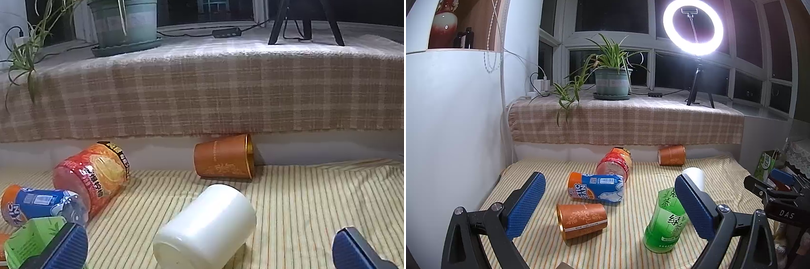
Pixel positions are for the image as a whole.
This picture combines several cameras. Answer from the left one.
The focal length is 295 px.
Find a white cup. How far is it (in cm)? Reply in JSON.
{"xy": [206, 240], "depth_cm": 25.8}
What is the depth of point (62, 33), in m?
1.061
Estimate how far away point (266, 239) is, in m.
0.333
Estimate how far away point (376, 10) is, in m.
1.041
